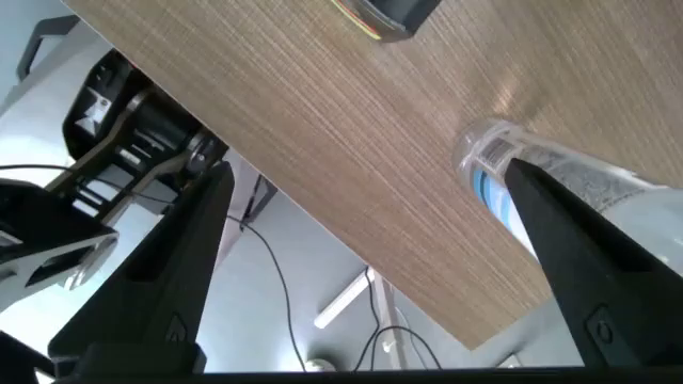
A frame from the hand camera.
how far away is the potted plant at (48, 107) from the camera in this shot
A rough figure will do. Not in this picture
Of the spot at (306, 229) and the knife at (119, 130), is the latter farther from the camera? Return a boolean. Knife not visible
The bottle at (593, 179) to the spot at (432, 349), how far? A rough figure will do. Roughly 133 centimeters
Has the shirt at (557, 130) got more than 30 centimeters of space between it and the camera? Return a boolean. Shirt not found
